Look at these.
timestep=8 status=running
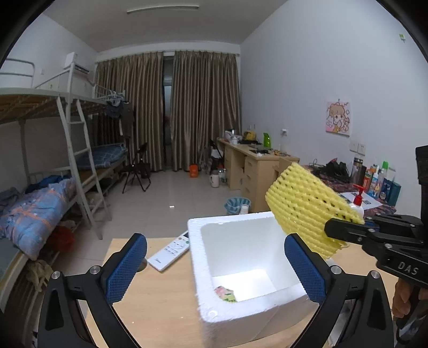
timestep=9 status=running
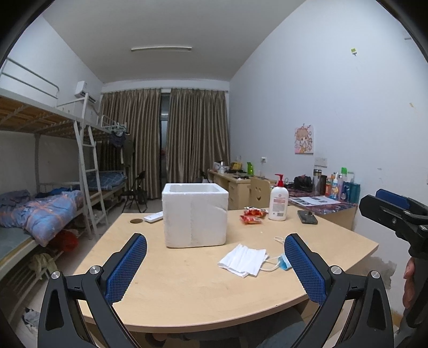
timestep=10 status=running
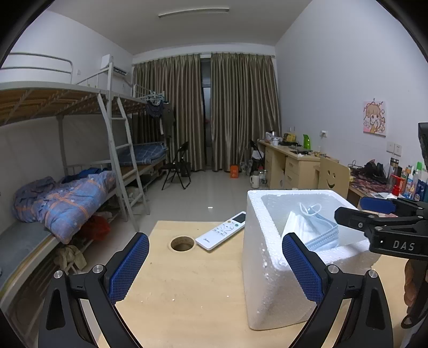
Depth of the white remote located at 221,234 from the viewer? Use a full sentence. In this image, the depth of the white remote located at 221,234 is roughly 15.2 in.
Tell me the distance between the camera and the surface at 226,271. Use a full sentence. In this image, the depth of the surface at 226,271 is roughly 11.7 in.
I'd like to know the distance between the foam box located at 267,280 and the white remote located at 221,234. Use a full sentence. The distance of the foam box located at 267,280 from the white remote located at 221,234 is about 10.4 in.
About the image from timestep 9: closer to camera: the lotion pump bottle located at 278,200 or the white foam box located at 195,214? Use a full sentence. From the camera's viewpoint, the closer of the lotion pump bottle located at 278,200 and the white foam box located at 195,214 is the white foam box.
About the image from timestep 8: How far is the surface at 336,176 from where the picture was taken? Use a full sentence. Measured from the camera, the surface at 336,176 is 40.1 in away.
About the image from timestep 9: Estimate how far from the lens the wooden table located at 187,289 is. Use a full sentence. Along the camera's viewing axis, the wooden table located at 187,289 is 10.9 in out.
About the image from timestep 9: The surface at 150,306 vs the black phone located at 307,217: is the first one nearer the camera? Yes
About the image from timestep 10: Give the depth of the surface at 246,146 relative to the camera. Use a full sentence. The surface at 246,146 sits 134.1 in from the camera.
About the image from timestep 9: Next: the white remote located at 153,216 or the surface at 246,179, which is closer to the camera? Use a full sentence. Of the white remote located at 153,216 and the surface at 246,179, the camera is closer to the white remote located at 153,216.
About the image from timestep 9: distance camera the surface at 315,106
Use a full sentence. The estimated depth of the surface at 315,106 from the camera is 50.8 in.
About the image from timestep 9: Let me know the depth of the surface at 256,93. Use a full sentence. Seen from the camera, the surface at 256,93 lies at a depth of 96.9 in.
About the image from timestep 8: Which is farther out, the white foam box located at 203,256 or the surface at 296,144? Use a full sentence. Of the white foam box located at 203,256 and the surface at 296,144, the camera is farther from the surface at 296,144.
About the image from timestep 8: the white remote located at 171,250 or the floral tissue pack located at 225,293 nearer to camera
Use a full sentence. Between the white remote located at 171,250 and the floral tissue pack located at 225,293, the one closer to the camera is the floral tissue pack.
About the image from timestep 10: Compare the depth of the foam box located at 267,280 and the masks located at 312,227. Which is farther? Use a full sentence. Between the foam box located at 267,280 and the masks located at 312,227, the greater distance from the camera belongs to the masks.
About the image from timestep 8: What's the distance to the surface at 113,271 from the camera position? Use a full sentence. From the lens, the surface at 113,271 is about 2.5 in away.
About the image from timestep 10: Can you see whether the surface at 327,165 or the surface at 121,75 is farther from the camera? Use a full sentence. Checking the surface at 327,165 against the surface at 121,75, the farther from the camera turns out to be the surface at 121,75.
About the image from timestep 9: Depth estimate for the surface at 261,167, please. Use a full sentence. The surface at 261,167 lies at roughly 97.9 in from the camera.
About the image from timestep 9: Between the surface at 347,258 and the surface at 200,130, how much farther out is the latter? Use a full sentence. Relative to the surface at 347,258, the surface at 200,130 is further back by 135.2 in.
